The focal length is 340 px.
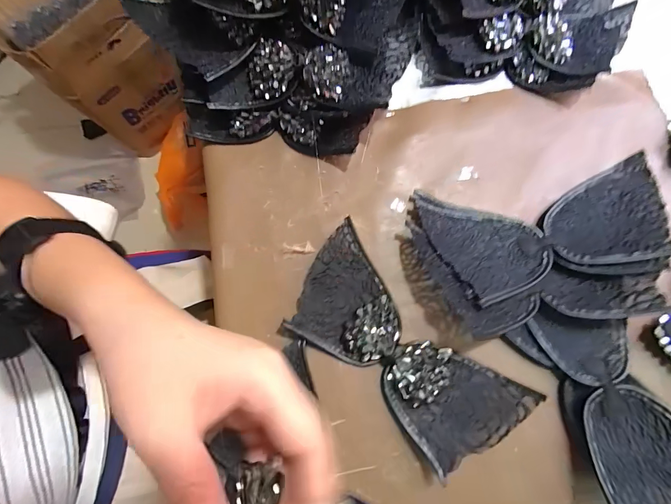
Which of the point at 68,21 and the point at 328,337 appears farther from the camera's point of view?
the point at 68,21

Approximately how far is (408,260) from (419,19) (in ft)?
0.717

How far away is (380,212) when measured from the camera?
0.315 m

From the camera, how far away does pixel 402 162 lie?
329 mm

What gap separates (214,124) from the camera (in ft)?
1.084

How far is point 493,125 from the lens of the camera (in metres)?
0.333

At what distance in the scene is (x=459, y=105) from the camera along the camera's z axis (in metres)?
0.342

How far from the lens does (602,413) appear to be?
0.257 meters

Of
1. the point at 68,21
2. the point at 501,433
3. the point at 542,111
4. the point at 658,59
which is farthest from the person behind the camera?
the point at 68,21

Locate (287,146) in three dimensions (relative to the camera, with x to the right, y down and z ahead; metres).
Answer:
(-0.047, -0.104, 0.332)

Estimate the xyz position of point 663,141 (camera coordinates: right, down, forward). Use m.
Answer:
(0.322, -0.108, 0.330)

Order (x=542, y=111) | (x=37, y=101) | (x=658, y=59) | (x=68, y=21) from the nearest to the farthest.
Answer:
(x=542, y=111)
(x=658, y=59)
(x=68, y=21)
(x=37, y=101)

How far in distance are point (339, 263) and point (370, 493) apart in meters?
0.177

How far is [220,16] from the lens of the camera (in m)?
0.299

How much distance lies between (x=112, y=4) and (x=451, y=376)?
1.008 metres

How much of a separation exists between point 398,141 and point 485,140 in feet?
0.280

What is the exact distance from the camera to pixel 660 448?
240 millimetres

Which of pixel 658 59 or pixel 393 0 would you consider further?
pixel 658 59

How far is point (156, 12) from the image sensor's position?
0.984 feet

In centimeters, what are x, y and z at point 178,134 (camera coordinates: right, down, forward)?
(-47.4, -35.3, 101.6)

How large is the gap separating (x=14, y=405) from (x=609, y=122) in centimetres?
58.8

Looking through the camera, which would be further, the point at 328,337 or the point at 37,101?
the point at 37,101

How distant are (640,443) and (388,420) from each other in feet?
0.594
